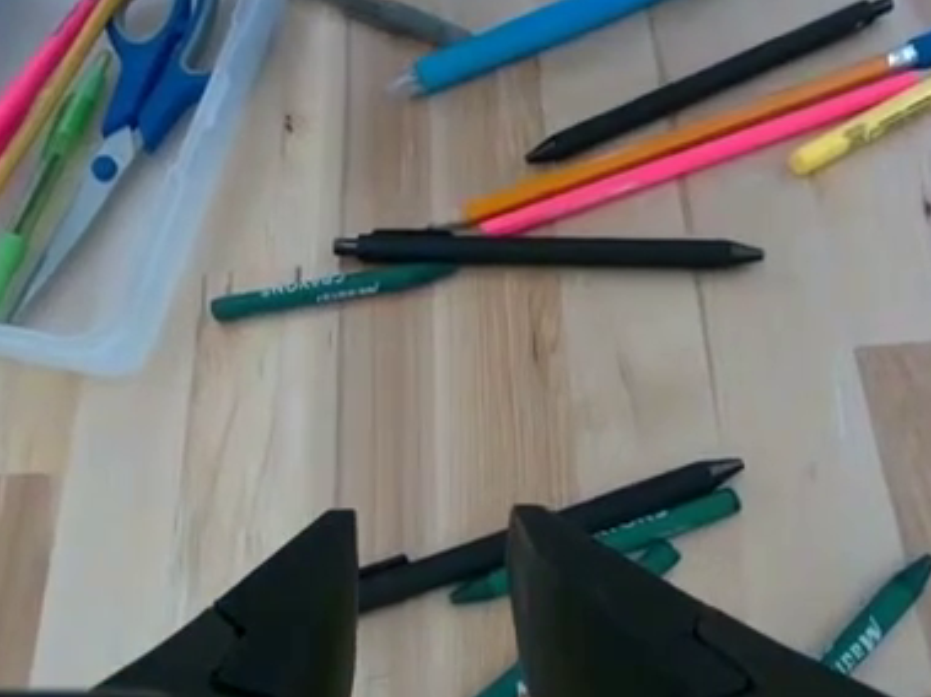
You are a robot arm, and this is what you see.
1. I need to point straight at the green pen @ column 77, row 109. How much left/right, how much up/down? Give it in mm. Say it as you would aloud.
left by one hundred thirty-one millimetres, up by sixty millimetres
2. What translation, sideways and vertical only, points the jaws at the pink marker @ column 617, row 187? Give it in mm. Say it as you would aloud.
right by seventy-eight millimetres, up by thirty-three millimetres
3. What's the left/right, up/down, in/out move that gets the jaws onto the tray already blue-handled scissors? Give it in mm. Say it as you would aloud.
left by ninety-four millimetres, up by seventy-four millimetres, forward by two hundred sixty-two millimetres
4. In this image, is the green marker @ column 693, row 514 less than 210 millimetres from the tips of the fingers?
yes
5. how far forward must the claw go to be level with the green pen @ column 77, row 109
Give it in mm. Say it as you would aloud.
two hundred fifty-six millimetres
6. Please report the distance between the lens and the pink marker @ column 617, row 187. Give it in mm. Say it as you would aloud.
two hundred eighty millimetres
